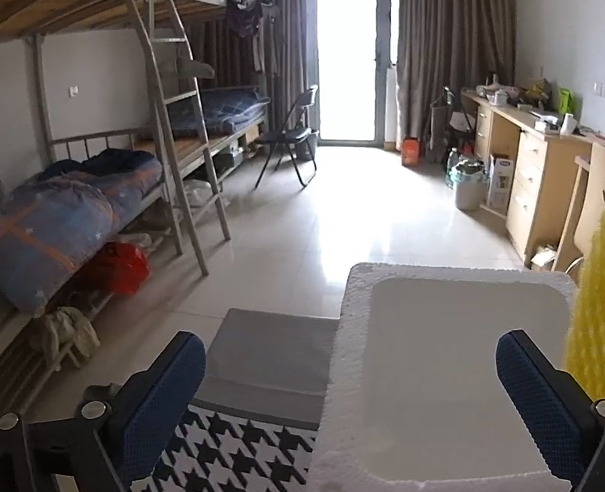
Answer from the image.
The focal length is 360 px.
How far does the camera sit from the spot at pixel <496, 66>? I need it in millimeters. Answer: 2800 millimeters
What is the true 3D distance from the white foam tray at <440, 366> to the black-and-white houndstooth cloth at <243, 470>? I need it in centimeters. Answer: 19.3 centimeters
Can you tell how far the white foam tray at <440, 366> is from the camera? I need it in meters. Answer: 0.253 meters
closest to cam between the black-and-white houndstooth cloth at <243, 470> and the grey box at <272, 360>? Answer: the black-and-white houndstooth cloth
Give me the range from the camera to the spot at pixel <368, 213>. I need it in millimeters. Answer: 2332 millimeters
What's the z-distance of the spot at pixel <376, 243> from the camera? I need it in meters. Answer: 2.021 meters
